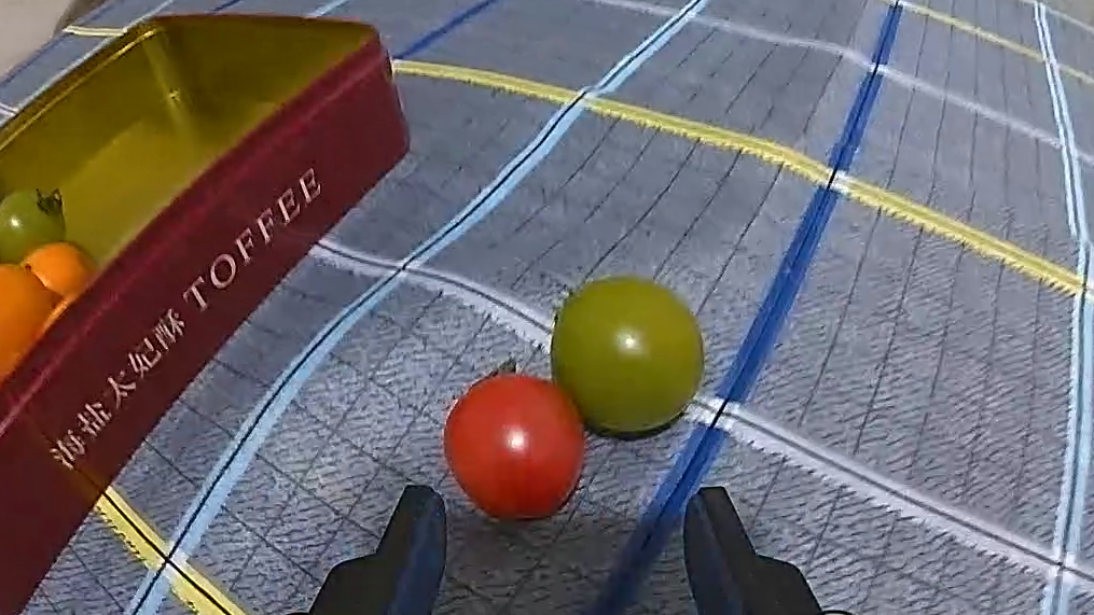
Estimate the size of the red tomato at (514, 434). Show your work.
Real size ≈ 3.1 cm
Opposite edges: (514, 374), (514, 519)
Size in the image = 519 - 374 = 145 px
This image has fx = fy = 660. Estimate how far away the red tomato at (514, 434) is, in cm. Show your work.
Depth = focal length × real size / size in the image = 660 × 3.1 / 145 = 14.1 cm
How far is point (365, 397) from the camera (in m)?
0.170
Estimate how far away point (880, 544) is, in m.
0.137
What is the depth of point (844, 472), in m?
0.151
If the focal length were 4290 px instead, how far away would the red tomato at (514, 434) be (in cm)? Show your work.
Depth = focal length × real size / size in the image = 4290 × 3.1 / 145 = 91.7 cm
